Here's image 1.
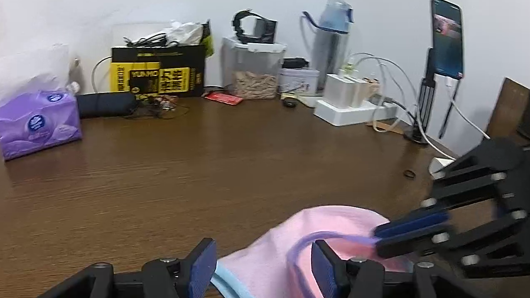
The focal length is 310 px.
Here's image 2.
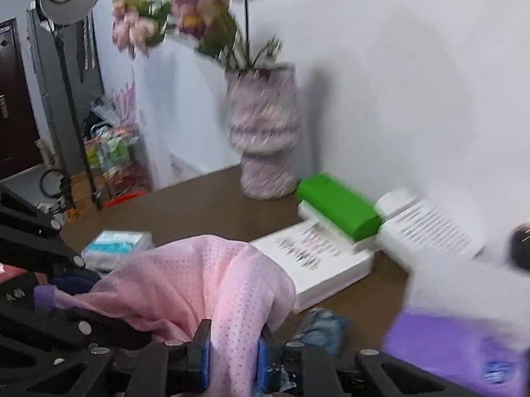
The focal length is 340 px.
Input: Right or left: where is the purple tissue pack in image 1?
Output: Left.
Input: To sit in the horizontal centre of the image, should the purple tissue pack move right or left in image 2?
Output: Left.
